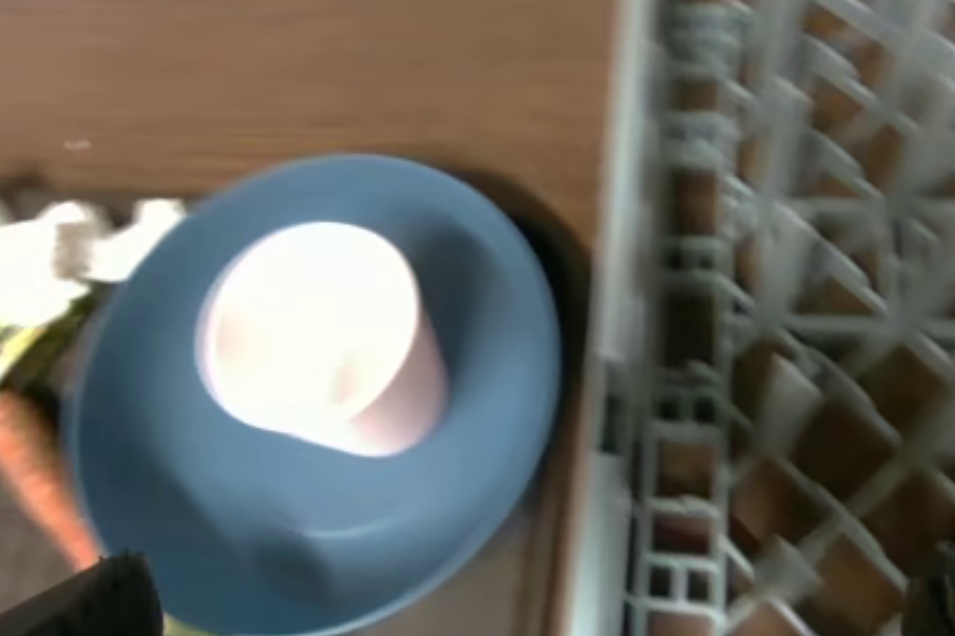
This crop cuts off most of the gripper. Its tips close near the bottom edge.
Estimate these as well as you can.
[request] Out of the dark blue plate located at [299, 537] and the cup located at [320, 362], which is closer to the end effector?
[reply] The cup.
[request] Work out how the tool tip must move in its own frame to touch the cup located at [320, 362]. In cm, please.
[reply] Left: 6.8 cm, then down: 4.4 cm, then forward: 15.8 cm.
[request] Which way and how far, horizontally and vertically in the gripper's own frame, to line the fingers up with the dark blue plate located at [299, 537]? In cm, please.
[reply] Left: 9.4 cm, then down: 14.1 cm.
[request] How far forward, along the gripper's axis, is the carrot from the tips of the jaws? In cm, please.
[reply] 21.6 cm.
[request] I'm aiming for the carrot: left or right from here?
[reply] Left.
